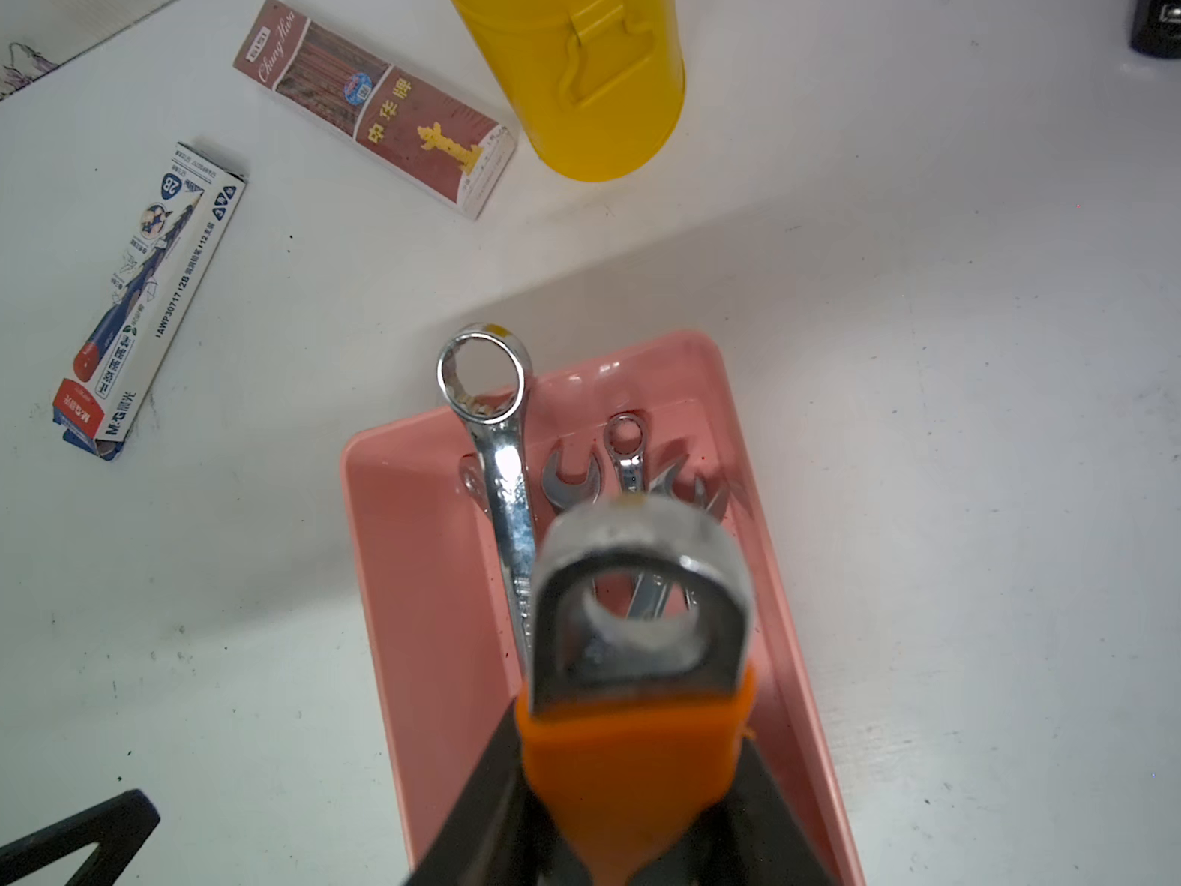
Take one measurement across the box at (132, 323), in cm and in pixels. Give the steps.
Actual span ≈ 19.9 cm
Edges: (75, 444), (209, 161)
Apparent span = √((209 − 75)² + (444 − 161)²) = 313 px
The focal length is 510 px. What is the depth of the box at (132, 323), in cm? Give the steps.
Depth = focal length × actual span ÷ apparent span = 510 × 19.9 ÷ 313 = 32.4 cm
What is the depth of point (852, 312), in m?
0.246
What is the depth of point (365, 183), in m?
0.310
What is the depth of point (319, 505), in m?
0.299
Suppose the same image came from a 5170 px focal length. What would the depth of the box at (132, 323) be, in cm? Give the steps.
Depth = focal length × actual span ÷ apparent span = 5170 × 19.9 ÷ 313 = 328.7 cm
